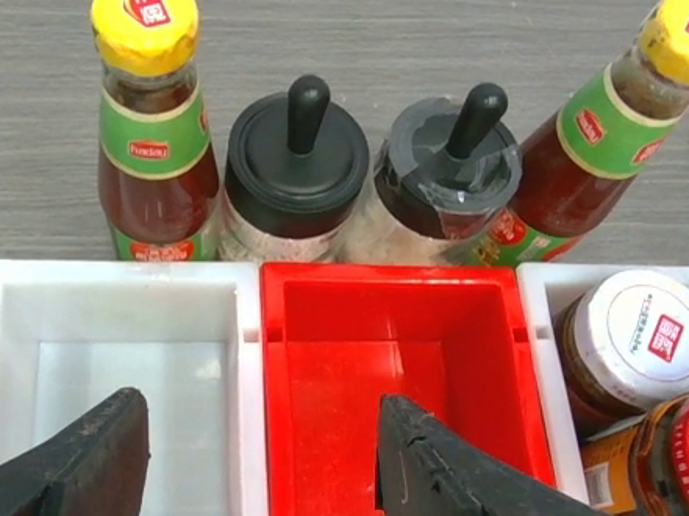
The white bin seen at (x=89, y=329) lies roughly 213 mm from the fingertips.
